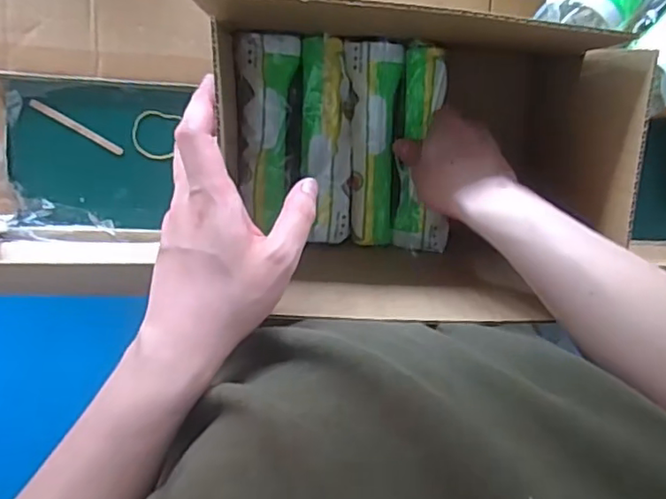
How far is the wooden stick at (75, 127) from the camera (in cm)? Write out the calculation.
Opposite edges: (28, 100), (123, 154)
Physical size ~ 9.4 cm
Size in pixels = sqrt((123 - 28)**2 + (154 - 100)**2) = 109 px
Focal length ~ 590 px
Distance = focal length * physical size / size in pixels = 590 * 9.4 / 109 = 50.9 cm
